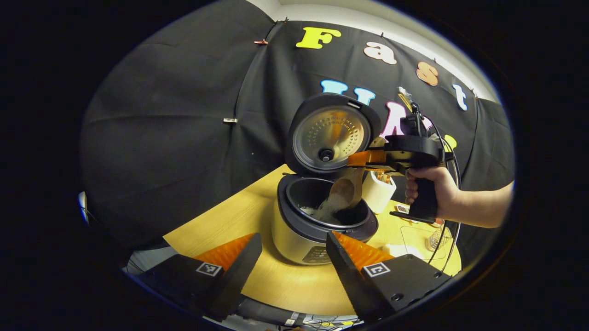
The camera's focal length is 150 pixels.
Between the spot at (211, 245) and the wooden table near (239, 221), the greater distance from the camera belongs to the wooden table near (239, 221).
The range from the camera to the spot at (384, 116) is 69.5 cm.
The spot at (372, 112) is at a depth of 28.7 cm.
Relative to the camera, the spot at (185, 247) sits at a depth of 21.7 cm.
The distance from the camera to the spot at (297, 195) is 38.7 cm.
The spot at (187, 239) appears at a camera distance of 24.2 cm.
